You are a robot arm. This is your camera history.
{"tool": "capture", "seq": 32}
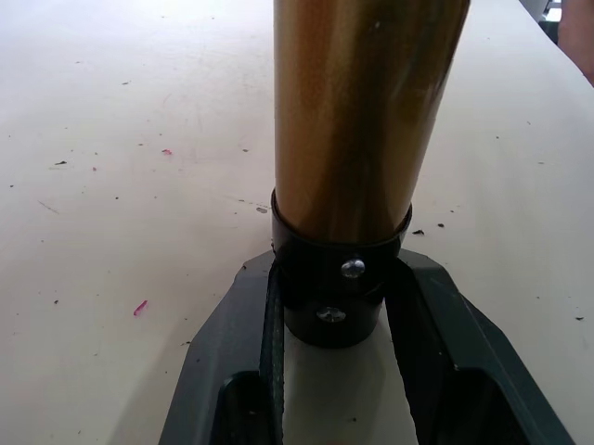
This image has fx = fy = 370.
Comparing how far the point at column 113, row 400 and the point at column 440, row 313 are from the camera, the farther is the point at column 113, row 400.
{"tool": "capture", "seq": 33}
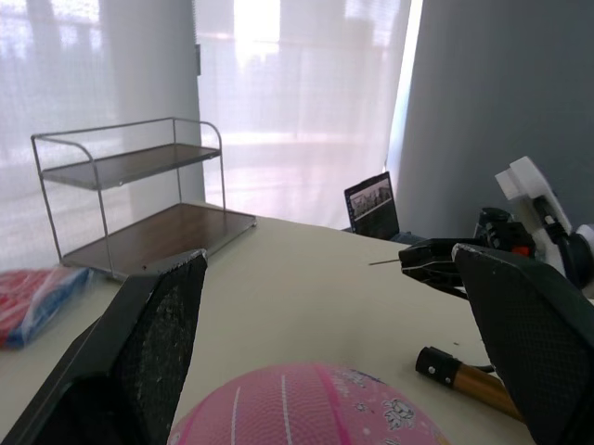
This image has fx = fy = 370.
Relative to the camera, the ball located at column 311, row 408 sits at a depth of 15.3 cm.
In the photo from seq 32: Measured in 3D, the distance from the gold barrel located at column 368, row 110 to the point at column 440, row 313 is 3.8 cm.
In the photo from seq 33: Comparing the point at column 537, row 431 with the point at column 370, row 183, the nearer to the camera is the point at column 537, row 431.
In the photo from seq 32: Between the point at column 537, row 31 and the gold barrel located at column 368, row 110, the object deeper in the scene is the point at column 537, row 31.
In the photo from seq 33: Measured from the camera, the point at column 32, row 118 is 63.2 cm away.
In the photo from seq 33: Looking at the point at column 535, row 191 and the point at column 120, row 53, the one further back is the point at column 120, row 53.
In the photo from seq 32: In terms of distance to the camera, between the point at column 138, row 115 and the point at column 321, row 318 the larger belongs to the point at column 138, row 115.
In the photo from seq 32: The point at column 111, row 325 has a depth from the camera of 10.1 cm.
